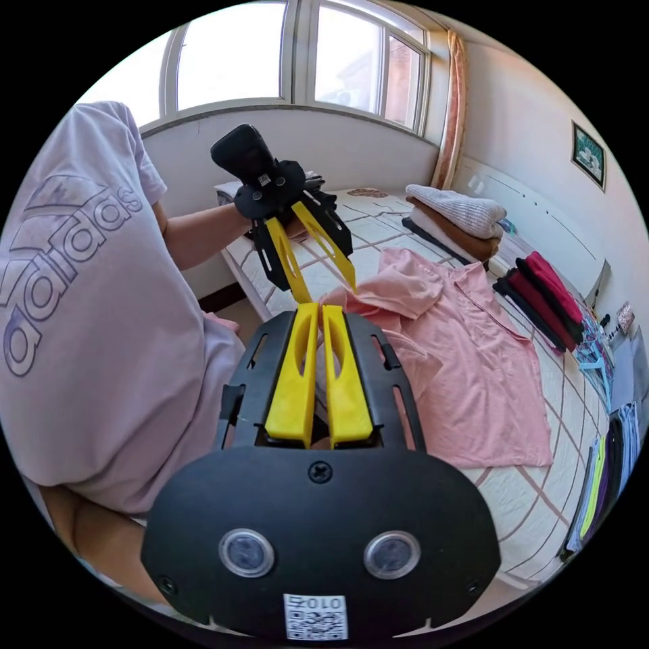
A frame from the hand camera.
Prompt: Which is at less depth: the surface at (433, 318) or the surface at (375, 250)? Reply in plain English.
Response: Of the surface at (433, 318) and the surface at (375, 250), the one in front from the camera's view is the surface at (433, 318).

Prompt: what depth is the surface at (380, 243) at
Reply in plain English.
Response: The z-distance from the camera to the surface at (380, 243) is 597 mm.

Prompt: Check whether the distance from the camera to the surface at (481, 399) exceeds 100 mm. Answer yes or no.
Response: yes

Prompt: Between the surface at (380, 243) and the surface at (433, 318), what's the distance? Reply in plain English.
Response: Taking depth into account, the surface at (380, 243) and the surface at (433, 318) are 349 mm apart.

Prompt: Work out how far the surface at (466, 463) is from the surface at (481, 399). Reply in plain English.
Response: Straight-line distance, the surface at (466, 463) to the surface at (481, 399): 122 mm.

Prompt: For this image, determine the depth of the surface at (184, 441). Reply in plain English.
Response: The photo places the surface at (184, 441) at a depth of 166 mm.

Prompt: Work out how far the surface at (466, 463) is from the camera's viewpoint. Reply in plain English.
Response: The depth of the surface at (466, 463) is 212 mm.

